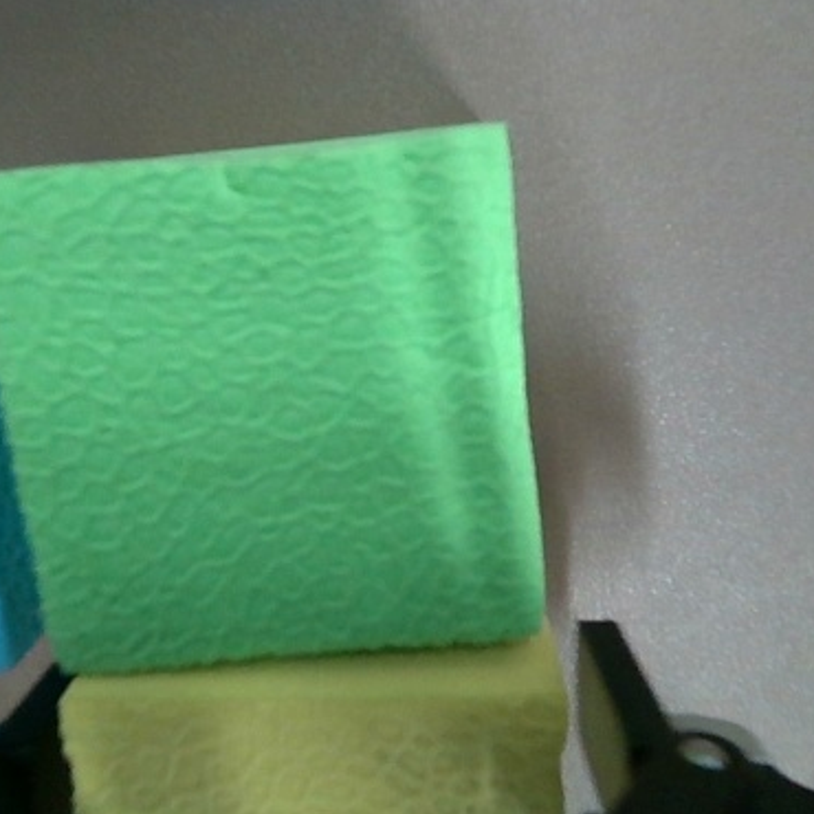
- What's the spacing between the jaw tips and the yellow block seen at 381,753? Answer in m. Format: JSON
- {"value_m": 0.066}
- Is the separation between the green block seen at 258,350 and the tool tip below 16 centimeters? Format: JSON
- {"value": true}
